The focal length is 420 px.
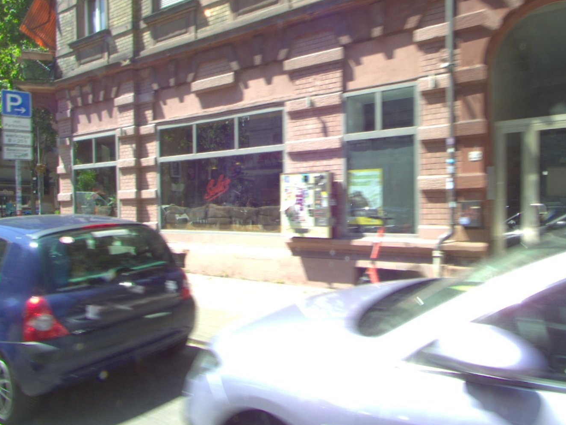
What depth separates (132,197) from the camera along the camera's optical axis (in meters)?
10.1

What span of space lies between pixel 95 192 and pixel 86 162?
1.01m

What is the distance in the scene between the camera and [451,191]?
18.4 ft

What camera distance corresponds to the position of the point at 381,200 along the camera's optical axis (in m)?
6.41

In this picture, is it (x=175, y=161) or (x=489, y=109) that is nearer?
(x=489, y=109)

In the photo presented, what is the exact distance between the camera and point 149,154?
9817mm

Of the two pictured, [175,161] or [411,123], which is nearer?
[411,123]

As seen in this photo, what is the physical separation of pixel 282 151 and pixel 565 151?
11936 millimetres

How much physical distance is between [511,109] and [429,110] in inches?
184

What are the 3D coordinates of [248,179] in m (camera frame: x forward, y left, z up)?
(15.33, 1.22, 1.13)

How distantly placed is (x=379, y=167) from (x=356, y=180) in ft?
1.39

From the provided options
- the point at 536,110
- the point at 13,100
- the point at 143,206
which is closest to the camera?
the point at 13,100

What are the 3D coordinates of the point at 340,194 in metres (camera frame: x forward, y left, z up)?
(6.87, -0.96, 0.28)

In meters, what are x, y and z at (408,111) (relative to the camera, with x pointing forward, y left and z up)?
(6.12, -1.87, 1.45)

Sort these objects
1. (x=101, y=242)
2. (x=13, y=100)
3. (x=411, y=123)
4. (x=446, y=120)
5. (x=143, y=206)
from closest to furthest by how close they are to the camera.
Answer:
(x=101, y=242) < (x=446, y=120) < (x=411, y=123) < (x=13, y=100) < (x=143, y=206)

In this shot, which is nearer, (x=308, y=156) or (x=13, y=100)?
(x=308, y=156)

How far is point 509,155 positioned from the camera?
5449 mm

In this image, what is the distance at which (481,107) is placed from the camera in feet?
22.3

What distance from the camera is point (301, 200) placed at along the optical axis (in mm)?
6904

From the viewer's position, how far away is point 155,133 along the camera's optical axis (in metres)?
9.91

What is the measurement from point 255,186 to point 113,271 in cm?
1142

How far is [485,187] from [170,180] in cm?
695

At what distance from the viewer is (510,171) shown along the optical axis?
17.9 feet
